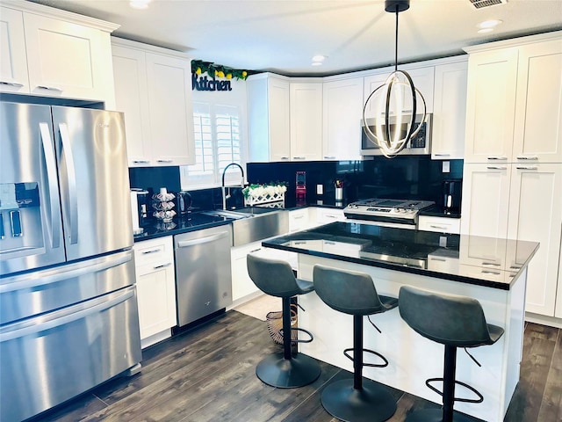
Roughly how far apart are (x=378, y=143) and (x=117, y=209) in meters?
1.87

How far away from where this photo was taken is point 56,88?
2426mm

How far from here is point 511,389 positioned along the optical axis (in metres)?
2.34

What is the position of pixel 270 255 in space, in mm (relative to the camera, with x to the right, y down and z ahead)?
(-113, 496, 4238)

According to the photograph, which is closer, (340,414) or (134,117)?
(340,414)

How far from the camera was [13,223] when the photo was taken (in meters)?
2.11

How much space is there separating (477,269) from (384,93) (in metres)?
2.81

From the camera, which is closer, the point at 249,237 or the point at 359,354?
the point at 359,354

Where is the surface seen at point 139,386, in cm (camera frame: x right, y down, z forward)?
(-99, 122, 264)

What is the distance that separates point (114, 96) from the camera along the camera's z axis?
2.79 m

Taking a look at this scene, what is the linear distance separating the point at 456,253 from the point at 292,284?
3.31 feet

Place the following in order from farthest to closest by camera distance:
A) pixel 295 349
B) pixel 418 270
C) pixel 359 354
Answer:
pixel 295 349, pixel 359 354, pixel 418 270

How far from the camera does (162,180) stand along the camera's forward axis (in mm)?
3738

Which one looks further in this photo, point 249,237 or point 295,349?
point 249,237

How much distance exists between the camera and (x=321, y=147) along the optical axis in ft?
16.0

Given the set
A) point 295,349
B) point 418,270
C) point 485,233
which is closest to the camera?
point 418,270

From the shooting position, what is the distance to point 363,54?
153 inches

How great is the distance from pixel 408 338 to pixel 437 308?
71cm

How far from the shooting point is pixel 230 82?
4438mm

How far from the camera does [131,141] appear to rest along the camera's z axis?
3154mm

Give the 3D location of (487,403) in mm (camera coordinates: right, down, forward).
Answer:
(1182, 1096, 2164)

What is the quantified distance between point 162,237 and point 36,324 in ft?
3.53

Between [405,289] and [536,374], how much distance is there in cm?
161
